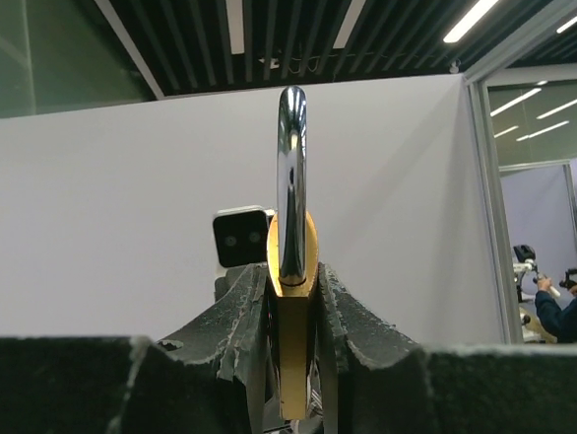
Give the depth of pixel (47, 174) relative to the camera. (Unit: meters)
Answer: About 0.69 m.
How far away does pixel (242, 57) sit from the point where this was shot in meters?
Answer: About 2.83 m.
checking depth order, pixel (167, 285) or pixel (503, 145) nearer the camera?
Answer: Pixel (167, 285).
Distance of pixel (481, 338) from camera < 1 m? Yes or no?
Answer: Yes.
